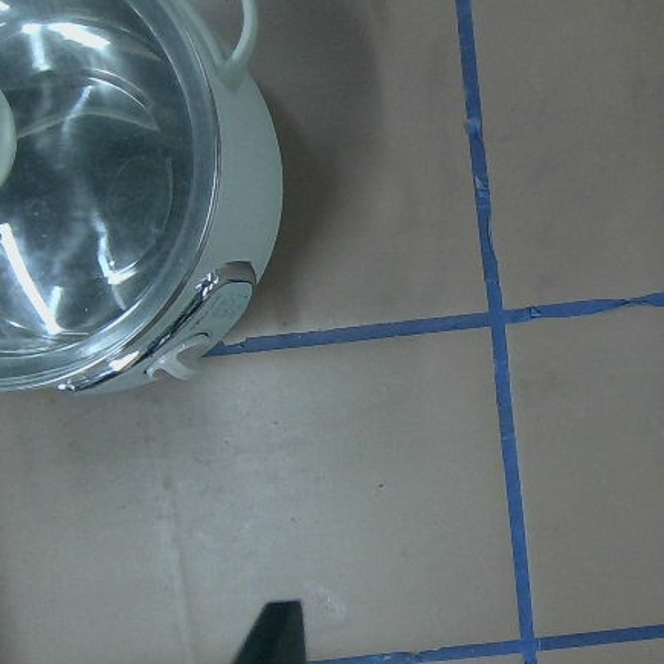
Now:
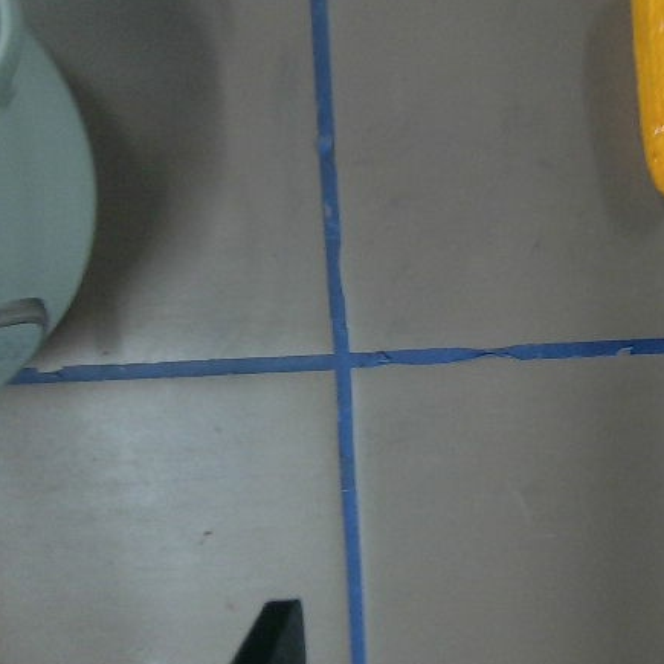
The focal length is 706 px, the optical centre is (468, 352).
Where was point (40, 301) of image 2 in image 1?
[251, 265]
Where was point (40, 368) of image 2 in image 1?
[228, 341]
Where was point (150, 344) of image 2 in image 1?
[325, 313]
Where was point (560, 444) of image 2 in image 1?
out of view
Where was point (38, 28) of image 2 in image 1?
[223, 42]
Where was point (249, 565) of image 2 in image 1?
[418, 514]
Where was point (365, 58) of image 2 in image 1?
[507, 48]
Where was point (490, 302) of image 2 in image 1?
[628, 256]
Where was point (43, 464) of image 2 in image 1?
[230, 430]
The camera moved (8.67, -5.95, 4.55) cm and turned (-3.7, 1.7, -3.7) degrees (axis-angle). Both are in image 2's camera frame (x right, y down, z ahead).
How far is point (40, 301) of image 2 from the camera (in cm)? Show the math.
In image 1: (251, 265)
Lens distortion: small
With the camera's turn undone = (251, 265) rotated by (3.7, -1.7, 3.7) degrees = (233, 202)
Disparity in x = 233 - 40 = 193 px
Pixels from centre = 233 - 468 = -235 px
Depth = (focal length * move right - pixels from centre * move ahead) / disparity = (706 * 8.67 - (-235) * 4.55) / 193 = (6121.02 - (-1069.25)) / 193 = 7190.27 / 193 = 37.3 cm
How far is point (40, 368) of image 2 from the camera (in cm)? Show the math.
In image 1: (228, 341)
Lens distortion: small
With the camera's turn undone = (228, 341) rotated by (3.7, -1.7, 3.7) degrees = (206, 279)
Disparity in x = 206 - 40 = 166 px
Pixels from centre = 206 - 468 = -262 px
Depth = (focal length * move right - pixels from centre * move ahead) / disparity = (706 * 8.67 - (-262) * 4.55) / 166 = (6121.02 - (-1192.1)) / 166 = 7313.12 / 166 = 44.1 cm
